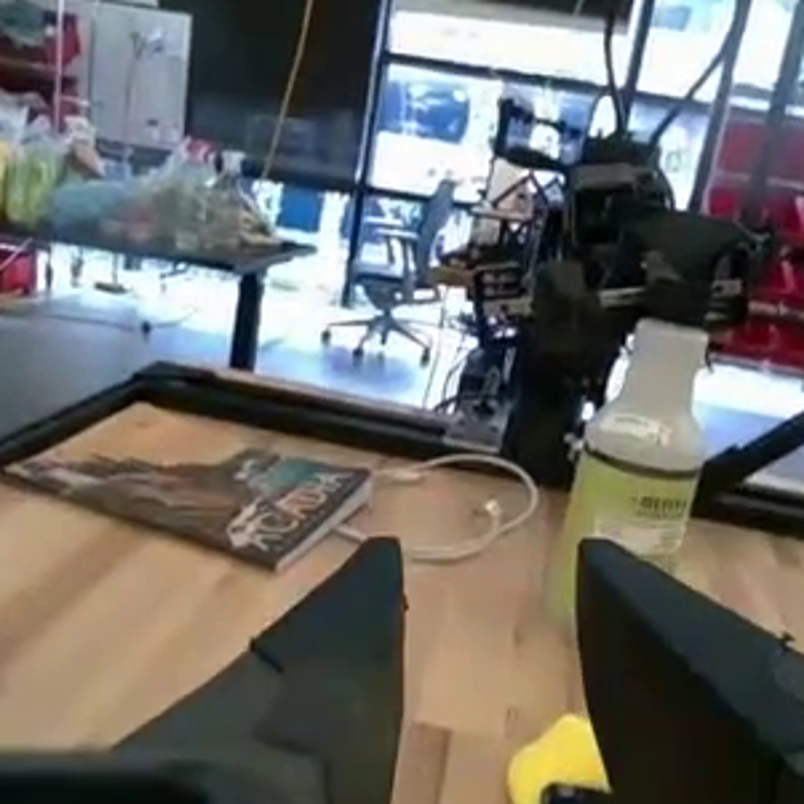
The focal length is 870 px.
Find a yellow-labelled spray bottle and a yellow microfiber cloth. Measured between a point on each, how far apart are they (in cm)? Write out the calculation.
Yellow-labelled spray bottle: at (639, 458), depth ≈ 48.1 cm
Yellow microfiber cloth: at (556, 759), depth ≈ 38.0 cm
Offset across the image ≈ 14.4 cm
Depth offset = 48.1 - 38.0 = 10.1 cm
Straight-line distance = √(offset across the image² + depth offset²) = √(14.4² + 10.1²) = 17.6 cm
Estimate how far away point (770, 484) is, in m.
0.809
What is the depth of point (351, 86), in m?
3.522
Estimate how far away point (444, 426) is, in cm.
84.4
